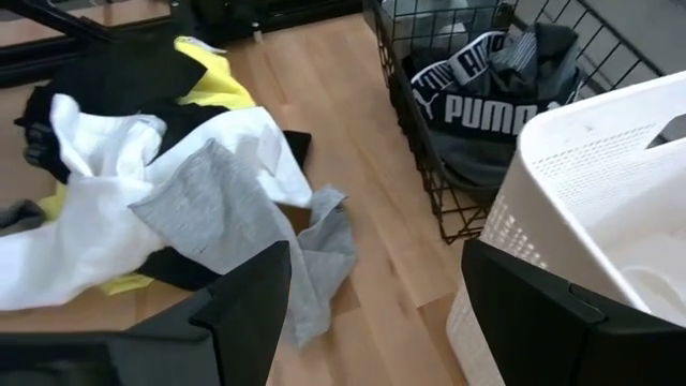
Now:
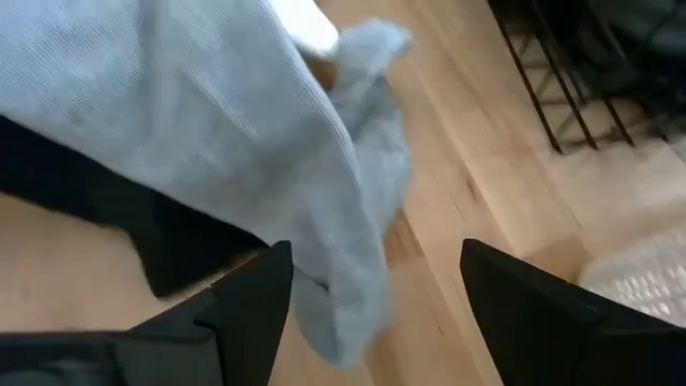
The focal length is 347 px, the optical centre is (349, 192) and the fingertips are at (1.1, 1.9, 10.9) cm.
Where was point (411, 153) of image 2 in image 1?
[357, 249]
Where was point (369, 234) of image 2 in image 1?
[310, 292]
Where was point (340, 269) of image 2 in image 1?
[297, 308]
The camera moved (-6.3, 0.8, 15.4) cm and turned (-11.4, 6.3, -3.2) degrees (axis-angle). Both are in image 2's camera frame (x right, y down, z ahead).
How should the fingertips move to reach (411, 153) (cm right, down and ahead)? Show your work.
Same point in image 1: (357, 249)
Lens distortion: small
Without the rotation = (357, 249) rotated by (11.4, -6.3, 3.2) degrees = (318, 179)
Parallax in x = 318 - 411 = -93 px
Pixels from centre = 318 - 349 = -31 px
Depth = (focal length * move right - pixels from centre * move ahead) / parallax = (347 * (-6.3) - (-31) * 15.4) / (-93) = (-2186.1 - (-477.4)) / (-93) = -1708.7 / (-93) = 18.4 cm
Right of the camera = (x - centre x) * depth / focal length = (411 - 349) * 18.4 / 347 = 3.3 cm
Down from the camera = (y - centre y) * depth / focal length = (153 - 192) * 18.4 / 347 = -2.1 cm
Offset = (right, down, depth) - fingertips = (3.3, -2.1, 18.4) - (1.1, 1.9, 10.9) = (2.2, -4.0, 7.5) cm
If I closed now, would that point be between the fingertips? no
